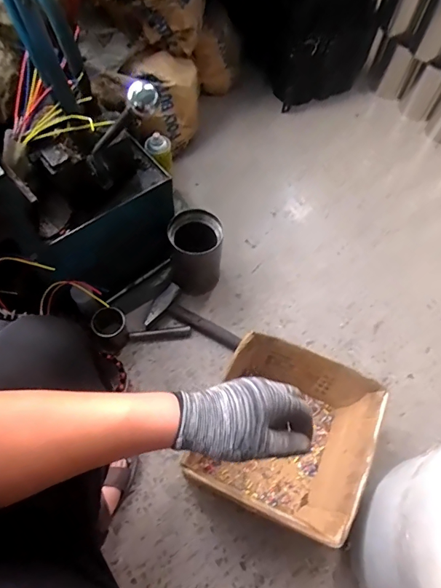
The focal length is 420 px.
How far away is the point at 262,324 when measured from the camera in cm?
99.2

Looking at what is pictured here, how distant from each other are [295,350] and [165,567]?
0.470 meters

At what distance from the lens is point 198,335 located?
0.963 m

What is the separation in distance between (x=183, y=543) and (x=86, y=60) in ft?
3.770

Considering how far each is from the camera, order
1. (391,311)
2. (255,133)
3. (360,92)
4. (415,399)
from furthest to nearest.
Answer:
(360,92)
(255,133)
(391,311)
(415,399)

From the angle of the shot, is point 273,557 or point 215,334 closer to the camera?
point 273,557

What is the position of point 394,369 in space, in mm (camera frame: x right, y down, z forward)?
(386, 169, 954)

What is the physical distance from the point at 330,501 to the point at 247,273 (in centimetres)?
53.8

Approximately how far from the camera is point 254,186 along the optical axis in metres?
1.183

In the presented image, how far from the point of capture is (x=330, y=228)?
1.148m

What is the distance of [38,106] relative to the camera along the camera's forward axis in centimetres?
73.6

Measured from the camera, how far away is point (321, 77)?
1349 millimetres

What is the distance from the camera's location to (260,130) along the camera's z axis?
129.3 cm

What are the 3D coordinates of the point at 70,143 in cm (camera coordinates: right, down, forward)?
(-26.1, -26.0, 74.3)

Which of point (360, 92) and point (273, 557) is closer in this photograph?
point (273, 557)

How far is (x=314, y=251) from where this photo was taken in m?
1.107

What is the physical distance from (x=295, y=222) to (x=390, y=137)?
0.580 meters

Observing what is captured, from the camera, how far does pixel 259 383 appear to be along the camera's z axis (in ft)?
1.430

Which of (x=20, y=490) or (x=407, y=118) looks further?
(x=407, y=118)

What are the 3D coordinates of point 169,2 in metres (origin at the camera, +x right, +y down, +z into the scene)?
(-0.127, -0.715, 1.087)

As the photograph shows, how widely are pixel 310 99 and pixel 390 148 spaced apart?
12.76 inches

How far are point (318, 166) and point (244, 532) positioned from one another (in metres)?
0.999

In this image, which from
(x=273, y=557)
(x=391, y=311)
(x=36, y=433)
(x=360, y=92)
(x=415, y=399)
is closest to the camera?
(x=36, y=433)
